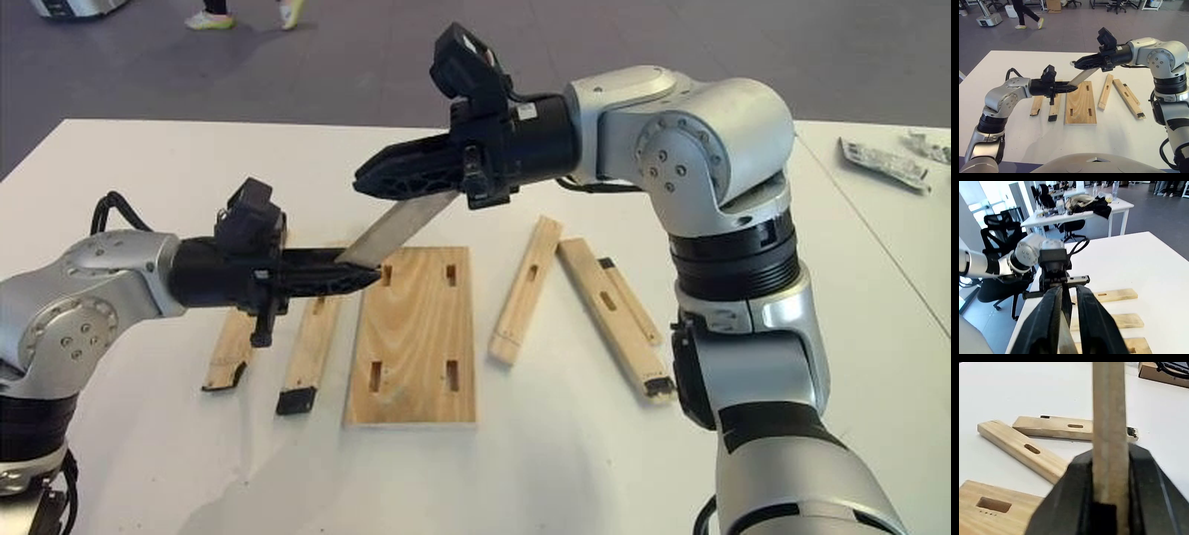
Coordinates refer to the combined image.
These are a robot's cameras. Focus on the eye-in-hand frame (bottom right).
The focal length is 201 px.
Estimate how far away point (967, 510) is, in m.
0.217
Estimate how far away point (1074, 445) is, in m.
0.353
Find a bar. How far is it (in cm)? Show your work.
Pixel: (1109, 400)
Endpoints: (1092, 420), (1126, 420)
Size in the image = 1126 - 1092 = 34 px
Physical size ~ 1.2 cm
Distance from the camera = focal length * physical size / size in the image = 201 * 1.2 / 34 = 7.1 cm
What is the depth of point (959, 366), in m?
0.520
